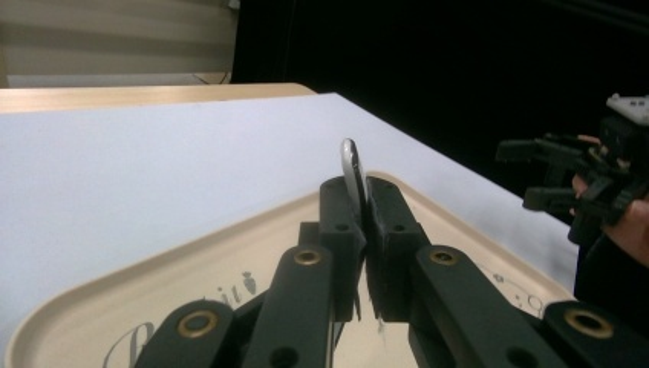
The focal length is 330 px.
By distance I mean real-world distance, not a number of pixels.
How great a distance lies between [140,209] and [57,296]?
9.2 centimetres

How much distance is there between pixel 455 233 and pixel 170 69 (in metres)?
1.475

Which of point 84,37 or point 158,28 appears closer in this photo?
point 84,37

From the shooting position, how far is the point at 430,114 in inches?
43.29

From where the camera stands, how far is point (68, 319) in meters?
0.175

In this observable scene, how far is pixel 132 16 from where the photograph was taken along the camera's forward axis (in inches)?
49.01

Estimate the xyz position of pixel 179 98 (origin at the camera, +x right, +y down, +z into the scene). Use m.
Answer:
(-0.207, -0.122, 0.476)

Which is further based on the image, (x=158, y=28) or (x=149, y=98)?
(x=158, y=28)

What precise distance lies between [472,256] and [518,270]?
0.053 m

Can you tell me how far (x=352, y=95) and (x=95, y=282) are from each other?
3.918 feet

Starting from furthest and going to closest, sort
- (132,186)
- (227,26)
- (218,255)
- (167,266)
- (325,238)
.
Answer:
(227,26) > (132,186) > (218,255) > (167,266) > (325,238)

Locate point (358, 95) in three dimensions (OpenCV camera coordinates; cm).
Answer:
(13.6, -33.5, 126.9)

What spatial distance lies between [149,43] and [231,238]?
1.394 meters

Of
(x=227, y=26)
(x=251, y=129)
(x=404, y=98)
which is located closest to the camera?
(x=251, y=129)

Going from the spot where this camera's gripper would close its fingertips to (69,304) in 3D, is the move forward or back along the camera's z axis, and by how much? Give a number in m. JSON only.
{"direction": "forward", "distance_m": 0.066}

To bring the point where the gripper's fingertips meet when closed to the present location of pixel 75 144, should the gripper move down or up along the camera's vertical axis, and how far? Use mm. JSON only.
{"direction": "up", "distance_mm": 41}

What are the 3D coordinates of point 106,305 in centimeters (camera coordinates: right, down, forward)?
(-12.4, 7.0, 18.8)

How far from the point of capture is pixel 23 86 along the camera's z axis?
44.16 inches

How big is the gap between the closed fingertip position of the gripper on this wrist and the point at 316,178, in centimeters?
27.0

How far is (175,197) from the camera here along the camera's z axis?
0.282m

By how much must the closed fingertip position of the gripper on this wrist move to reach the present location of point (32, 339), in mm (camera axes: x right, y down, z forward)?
(-153, 70, 49)

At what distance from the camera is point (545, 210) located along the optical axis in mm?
303

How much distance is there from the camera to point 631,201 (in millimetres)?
282

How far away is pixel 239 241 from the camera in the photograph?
0.261m

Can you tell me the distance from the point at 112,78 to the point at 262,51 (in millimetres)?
606

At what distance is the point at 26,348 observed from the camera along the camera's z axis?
158mm
